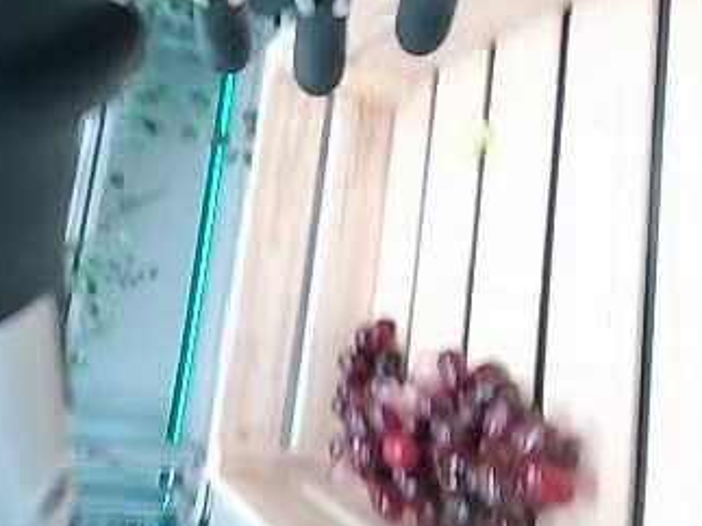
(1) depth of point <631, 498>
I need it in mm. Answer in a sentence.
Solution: From the viewpoint of this photo, point <631, 498> is 277 millimeters away.
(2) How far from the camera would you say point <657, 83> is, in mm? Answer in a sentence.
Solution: From the lens, point <657, 83> is about 289 millimeters away.
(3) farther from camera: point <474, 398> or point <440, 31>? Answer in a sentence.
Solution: Between point <474, 398> and point <440, 31>, the greater distance from the camera belongs to point <474, 398>.
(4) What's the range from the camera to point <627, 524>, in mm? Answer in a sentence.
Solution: From the viewpoint of this photo, point <627, 524> is 276 millimeters away.
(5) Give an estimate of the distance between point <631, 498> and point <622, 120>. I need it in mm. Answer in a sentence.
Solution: Point <631, 498> and point <622, 120> are 146 millimeters apart.
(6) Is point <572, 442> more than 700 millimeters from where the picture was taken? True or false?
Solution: false
